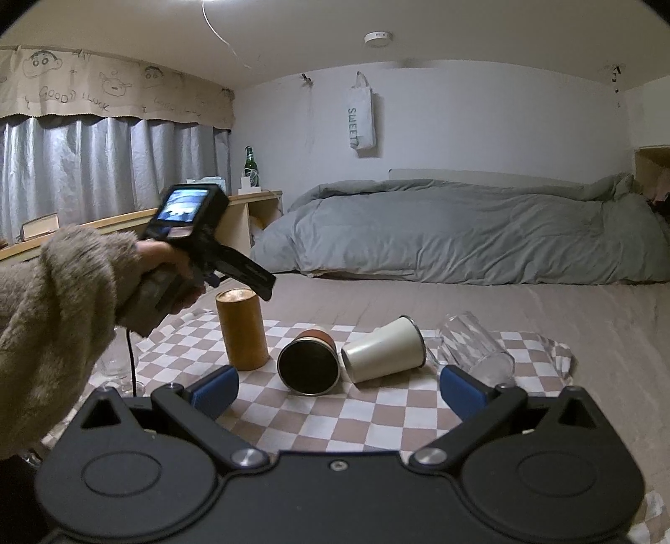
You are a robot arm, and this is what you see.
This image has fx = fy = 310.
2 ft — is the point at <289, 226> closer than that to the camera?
Nope
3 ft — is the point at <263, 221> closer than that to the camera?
Nope
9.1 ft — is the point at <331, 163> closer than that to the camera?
Yep
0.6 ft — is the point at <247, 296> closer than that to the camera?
Nope
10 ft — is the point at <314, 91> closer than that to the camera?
Yep
